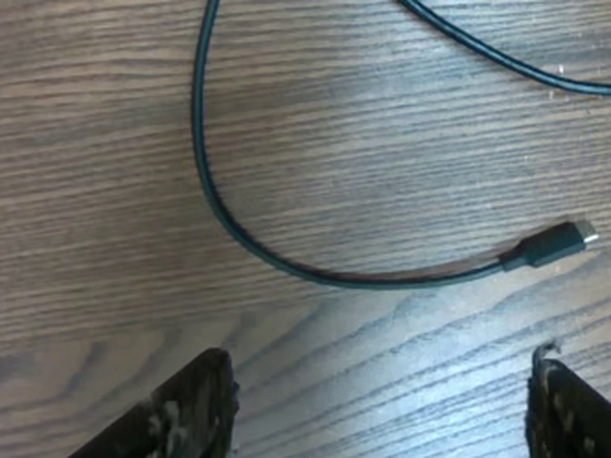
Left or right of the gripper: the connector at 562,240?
right

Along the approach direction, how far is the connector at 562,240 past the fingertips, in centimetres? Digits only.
14.2

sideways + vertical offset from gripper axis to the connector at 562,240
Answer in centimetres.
right 7.2 / down 6.2

